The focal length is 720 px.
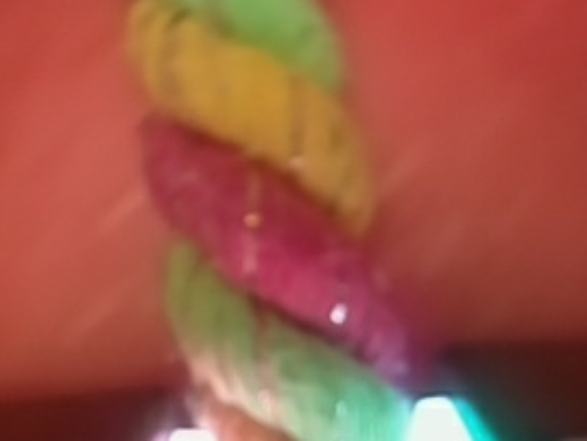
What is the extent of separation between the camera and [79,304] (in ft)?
0.199

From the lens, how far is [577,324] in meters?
0.059

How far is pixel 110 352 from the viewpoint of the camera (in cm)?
6.0

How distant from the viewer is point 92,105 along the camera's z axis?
60 millimetres

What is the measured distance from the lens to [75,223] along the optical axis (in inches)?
2.40

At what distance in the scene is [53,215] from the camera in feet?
0.200

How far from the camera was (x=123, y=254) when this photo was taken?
60 millimetres

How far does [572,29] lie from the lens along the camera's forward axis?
0.059 meters
